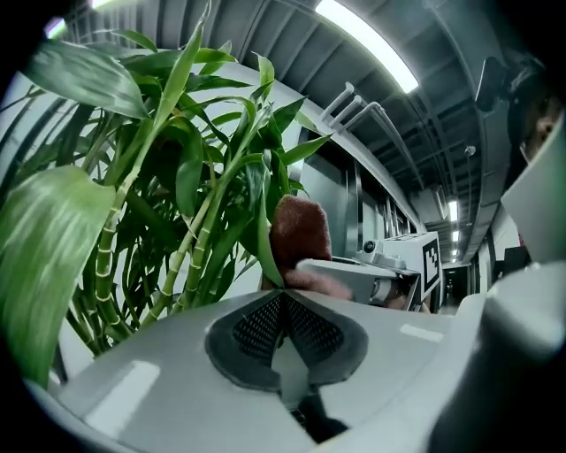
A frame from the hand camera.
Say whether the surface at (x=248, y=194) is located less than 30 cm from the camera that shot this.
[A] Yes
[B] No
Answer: [A] Yes
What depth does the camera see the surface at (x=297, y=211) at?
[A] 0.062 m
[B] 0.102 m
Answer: [B] 0.102 m
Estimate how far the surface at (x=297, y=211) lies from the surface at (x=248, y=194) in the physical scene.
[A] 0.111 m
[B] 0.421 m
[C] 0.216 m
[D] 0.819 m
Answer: [A] 0.111 m
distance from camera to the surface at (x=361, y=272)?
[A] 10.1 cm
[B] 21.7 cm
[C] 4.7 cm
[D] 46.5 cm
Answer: [A] 10.1 cm
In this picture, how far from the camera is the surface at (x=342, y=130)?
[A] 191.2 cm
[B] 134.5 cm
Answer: [B] 134.5 cm
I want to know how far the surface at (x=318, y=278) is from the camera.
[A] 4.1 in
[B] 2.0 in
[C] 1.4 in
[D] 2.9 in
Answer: [A] 4.1 in
